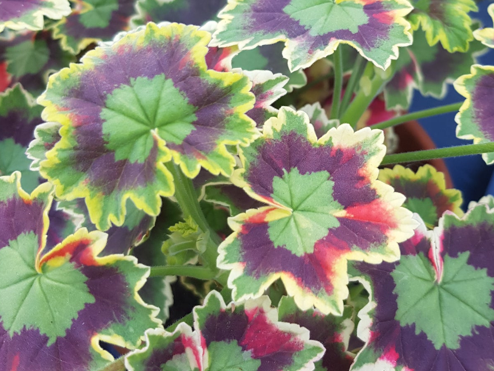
the terracotta pot camera distance (metres) ... 0.405
Euclidean distance the leaf with red blotch @ [458, 317] to the terracotta pot @ [419, 141] (metres) ... 0.152
